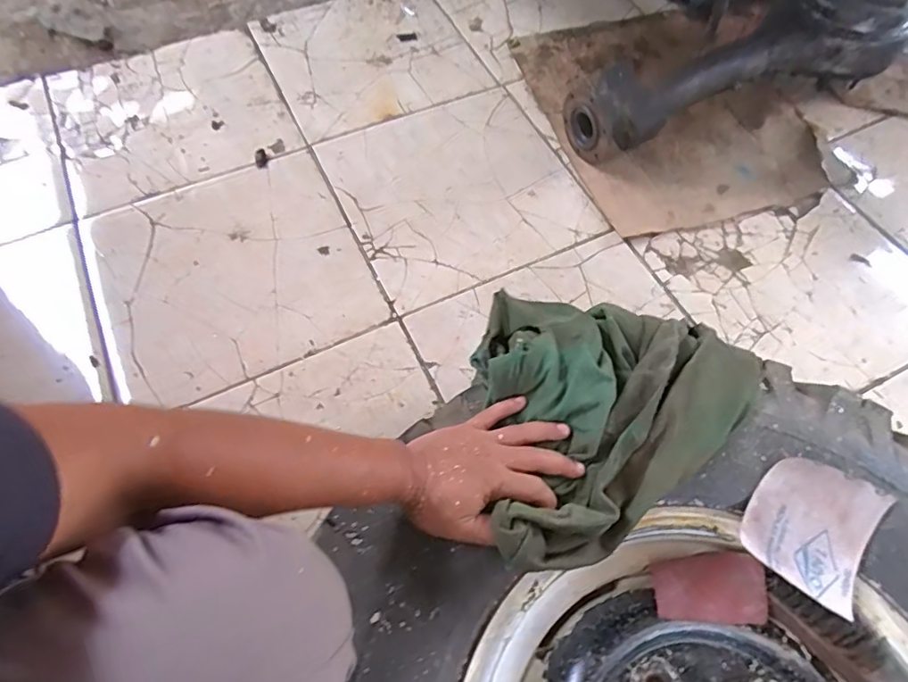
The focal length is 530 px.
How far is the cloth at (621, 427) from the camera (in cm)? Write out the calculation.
Endpoints: (477, 379), (762, 379)
Actual size: about 27.1 cm
Size in pixels = 762 - 477 = 285 px
Distance from the camera = focal length * actual size / size in pixels = 530 * 27.1 / 285 = 50.4 cm
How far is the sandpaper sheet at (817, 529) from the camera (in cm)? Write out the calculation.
Endpoints: (747, 503), (864, 553)
Actual size: about 11.4 cm
Size in pixels = sqrt((864 - 747)^2 + (553 - 503)^2) = 127 px
Distance from the camera = focal length * actual size / size in pixels = 530 * 11.4 / 127 = 47.6 cm
